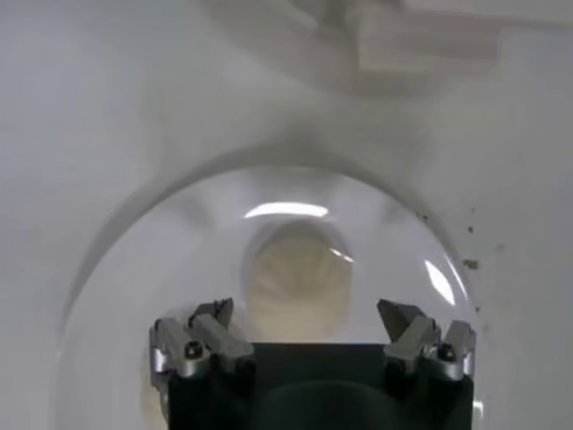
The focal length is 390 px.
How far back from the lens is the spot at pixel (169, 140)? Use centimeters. approximately 30.5 centimetres
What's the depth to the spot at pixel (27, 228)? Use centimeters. approximately 28.4 centimetres
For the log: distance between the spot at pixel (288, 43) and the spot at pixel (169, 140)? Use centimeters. approximately 12.9 centimetres
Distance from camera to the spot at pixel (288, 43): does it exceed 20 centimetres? yes
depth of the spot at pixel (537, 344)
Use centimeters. approximately 33.7 centimetres
